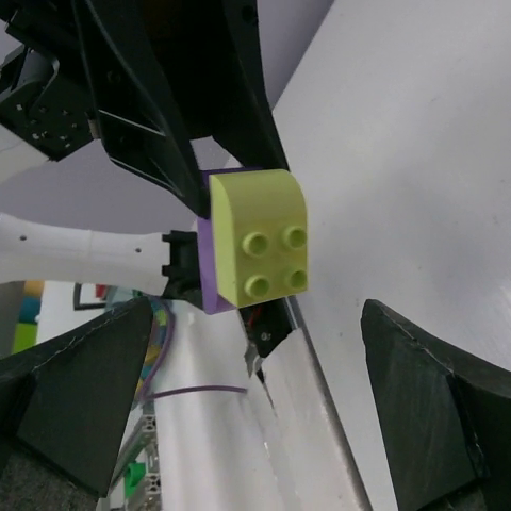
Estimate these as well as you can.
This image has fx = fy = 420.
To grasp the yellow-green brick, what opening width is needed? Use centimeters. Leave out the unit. 3.5
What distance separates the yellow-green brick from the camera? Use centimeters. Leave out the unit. 14.9
